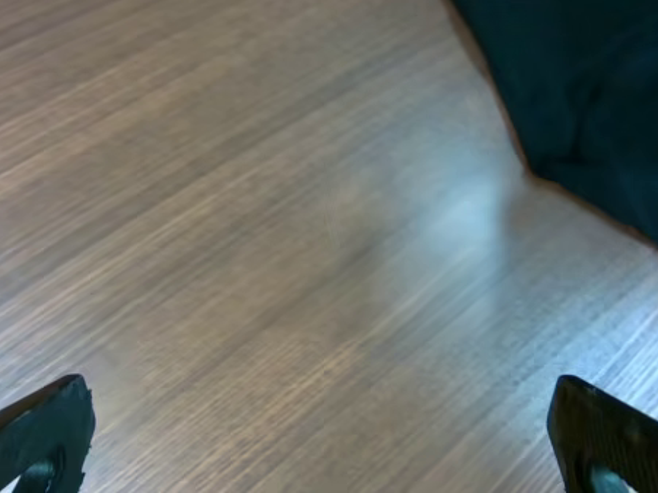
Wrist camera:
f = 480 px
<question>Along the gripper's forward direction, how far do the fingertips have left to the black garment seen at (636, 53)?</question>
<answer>Approx. 33.9 cm</answer>
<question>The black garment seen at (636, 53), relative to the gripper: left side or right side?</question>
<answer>Right</answer>
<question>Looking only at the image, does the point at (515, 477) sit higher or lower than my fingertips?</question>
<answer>Lower</answer>
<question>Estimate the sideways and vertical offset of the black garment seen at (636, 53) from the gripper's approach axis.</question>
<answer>Right by 25.5 cm; up by 3.5 cm</answer>
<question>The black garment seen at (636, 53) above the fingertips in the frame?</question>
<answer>Yes</answer>
